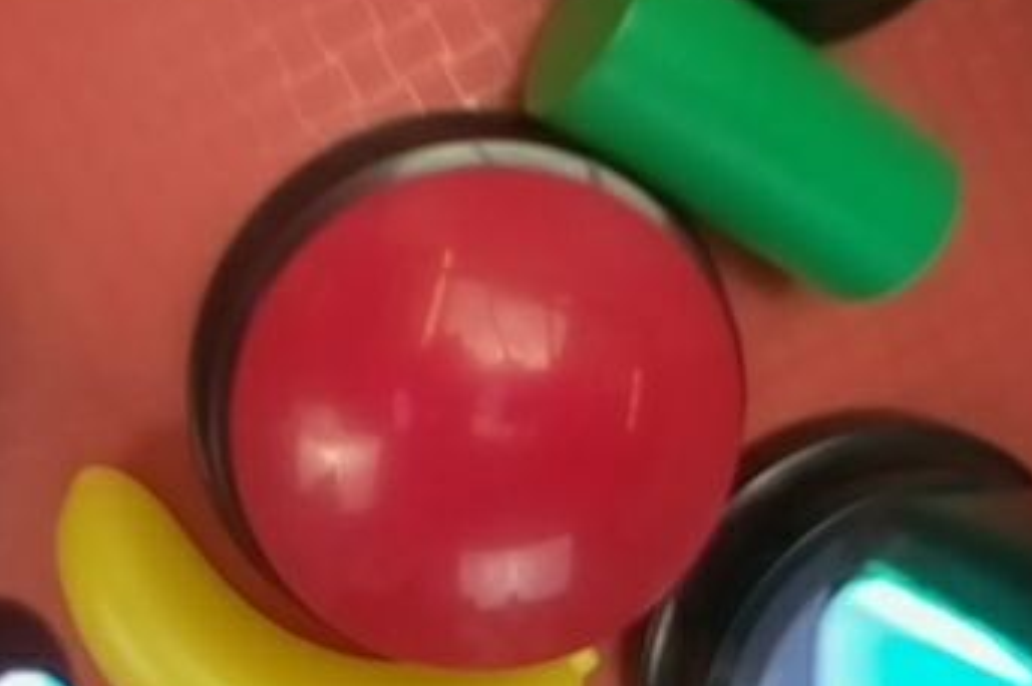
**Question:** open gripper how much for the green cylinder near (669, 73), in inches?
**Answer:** 1.1 in.

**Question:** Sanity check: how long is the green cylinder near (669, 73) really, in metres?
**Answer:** 0.065 m.

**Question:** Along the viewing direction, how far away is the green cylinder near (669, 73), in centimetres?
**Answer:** 12.9 cm.

